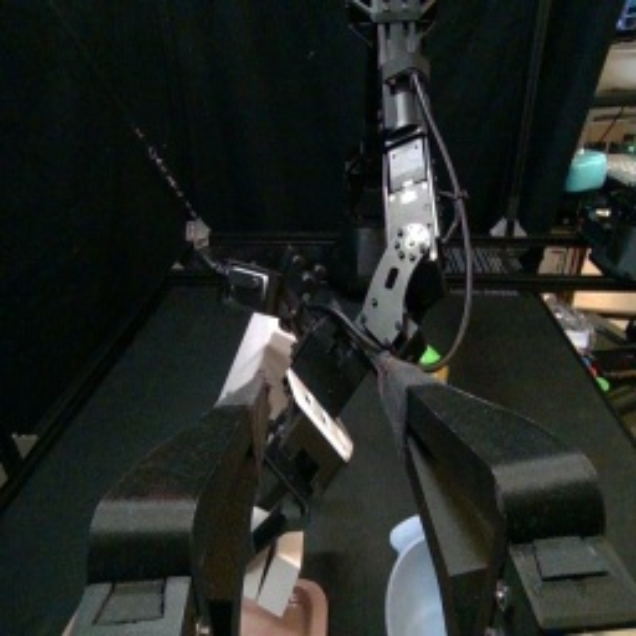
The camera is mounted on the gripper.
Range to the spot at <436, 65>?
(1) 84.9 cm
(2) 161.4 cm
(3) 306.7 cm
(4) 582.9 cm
1
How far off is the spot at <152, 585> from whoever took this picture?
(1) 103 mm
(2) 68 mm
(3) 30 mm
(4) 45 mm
2
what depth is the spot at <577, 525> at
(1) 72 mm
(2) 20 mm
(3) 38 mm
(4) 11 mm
1
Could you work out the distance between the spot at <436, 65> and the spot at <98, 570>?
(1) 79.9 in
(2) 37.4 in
2
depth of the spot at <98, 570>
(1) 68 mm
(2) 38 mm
1
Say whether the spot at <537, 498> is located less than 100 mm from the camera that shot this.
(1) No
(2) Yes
2
